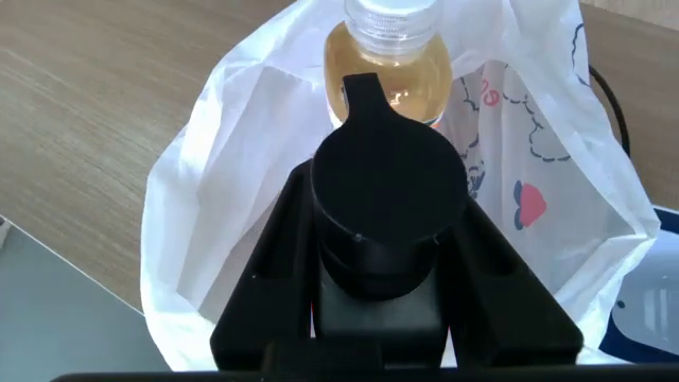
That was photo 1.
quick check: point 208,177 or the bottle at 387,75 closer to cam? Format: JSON {"result": "bottle at 387,75"}
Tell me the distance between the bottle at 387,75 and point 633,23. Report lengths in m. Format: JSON {"result_m": 0.380}
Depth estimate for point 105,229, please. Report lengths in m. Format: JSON {"result_m": 0.267}
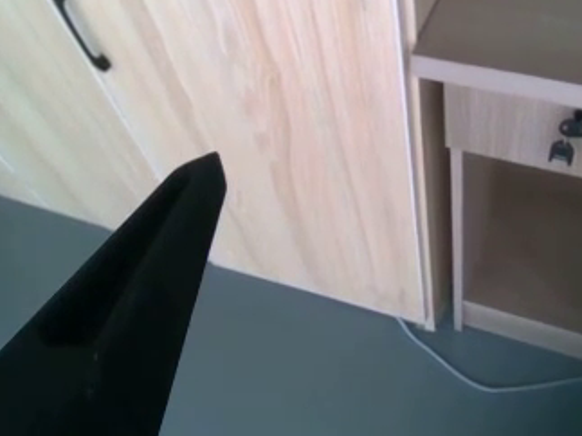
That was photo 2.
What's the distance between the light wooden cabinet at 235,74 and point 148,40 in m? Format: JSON {"result_m": 0.101}
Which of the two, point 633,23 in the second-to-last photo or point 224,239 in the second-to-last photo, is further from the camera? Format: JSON {"result": "point 633,23 in the second-to-last photo"}
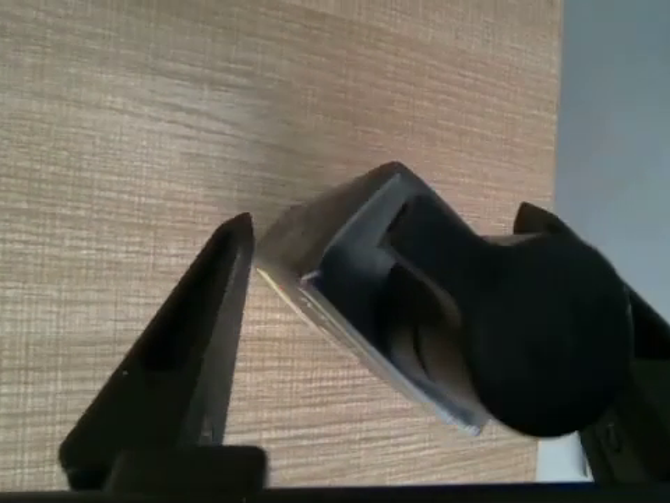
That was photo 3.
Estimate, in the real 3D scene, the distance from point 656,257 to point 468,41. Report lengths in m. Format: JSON {"result_m": 1.470}
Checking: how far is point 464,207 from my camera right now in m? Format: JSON {"result_m": 0.224}
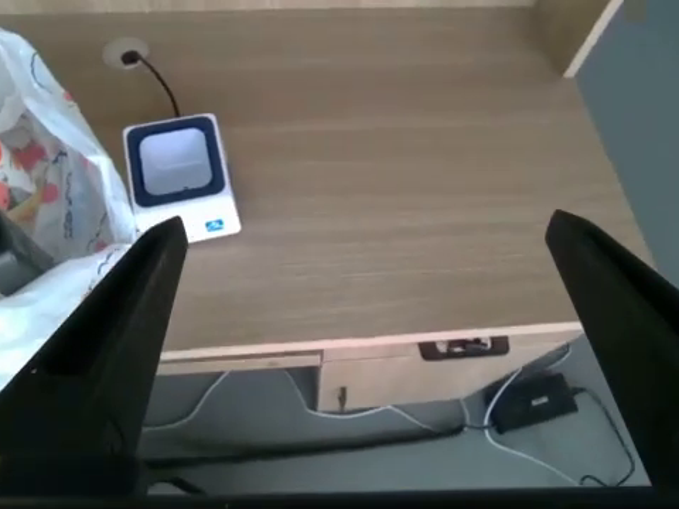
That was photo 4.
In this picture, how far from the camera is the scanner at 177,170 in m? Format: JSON {"result_m": 0.451}
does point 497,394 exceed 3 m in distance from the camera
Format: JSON {"result": false}
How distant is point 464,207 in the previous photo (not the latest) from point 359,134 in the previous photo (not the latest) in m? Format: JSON {"result_m": 0.064}
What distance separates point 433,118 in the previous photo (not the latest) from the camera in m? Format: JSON {"result_m": 0.217}
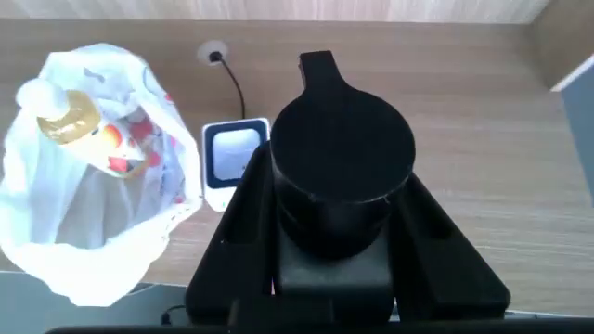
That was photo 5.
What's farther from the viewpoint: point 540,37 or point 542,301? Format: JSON {"result": "point 540,37"}
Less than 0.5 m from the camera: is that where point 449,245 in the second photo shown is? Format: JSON {"result": false}
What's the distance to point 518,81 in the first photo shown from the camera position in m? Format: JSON {"result_m": 0.215}
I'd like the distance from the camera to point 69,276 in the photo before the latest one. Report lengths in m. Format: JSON {"result_m": 0.408}
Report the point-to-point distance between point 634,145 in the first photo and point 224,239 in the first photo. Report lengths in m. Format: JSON {"result_m": 0.367}
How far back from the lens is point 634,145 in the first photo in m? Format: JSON {"result_m": 0.309}
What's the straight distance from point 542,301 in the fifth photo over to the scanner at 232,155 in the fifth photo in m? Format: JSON {"result_m": 0.438}
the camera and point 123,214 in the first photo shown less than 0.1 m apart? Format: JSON {"result": false}
